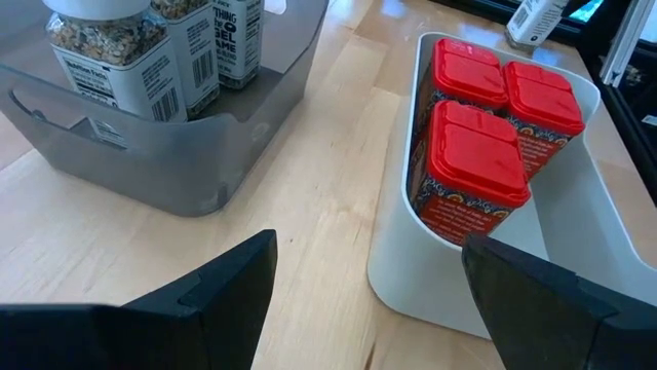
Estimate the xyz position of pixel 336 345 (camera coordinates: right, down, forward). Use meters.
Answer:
(0.002, 0.081, 0.172)

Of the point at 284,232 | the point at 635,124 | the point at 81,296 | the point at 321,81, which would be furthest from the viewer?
the point at 635,124

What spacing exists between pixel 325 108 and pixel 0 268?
0.24 metres

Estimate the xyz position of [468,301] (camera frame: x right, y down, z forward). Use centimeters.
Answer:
(6.5, 5.3, 15.6)

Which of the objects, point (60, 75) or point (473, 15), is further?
point (473, 15)

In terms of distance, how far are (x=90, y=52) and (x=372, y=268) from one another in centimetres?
18.1

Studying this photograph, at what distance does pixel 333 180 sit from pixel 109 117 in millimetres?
144

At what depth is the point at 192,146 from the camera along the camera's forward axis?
0.15 m

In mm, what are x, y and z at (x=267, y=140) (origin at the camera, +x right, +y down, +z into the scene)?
(-47, -36, 243)

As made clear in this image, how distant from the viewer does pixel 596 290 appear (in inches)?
2.61

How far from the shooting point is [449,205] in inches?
5.95

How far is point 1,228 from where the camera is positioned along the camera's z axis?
6.93 inches

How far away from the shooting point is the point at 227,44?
0.823 feet

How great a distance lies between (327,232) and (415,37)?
1.090 ft

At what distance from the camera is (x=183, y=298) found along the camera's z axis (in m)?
0.06

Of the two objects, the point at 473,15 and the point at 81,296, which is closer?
the point at 81,296

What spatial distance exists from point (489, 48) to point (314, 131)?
5.60 inches

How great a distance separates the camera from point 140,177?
175 mm

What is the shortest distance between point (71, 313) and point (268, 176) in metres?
0.20

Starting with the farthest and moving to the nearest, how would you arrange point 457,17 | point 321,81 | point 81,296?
1. point 457,17
2. point 321,81
3. point 81,296

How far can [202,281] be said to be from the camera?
6.9cm

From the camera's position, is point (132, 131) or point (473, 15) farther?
point (473, 15)

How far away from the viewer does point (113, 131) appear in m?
0.15
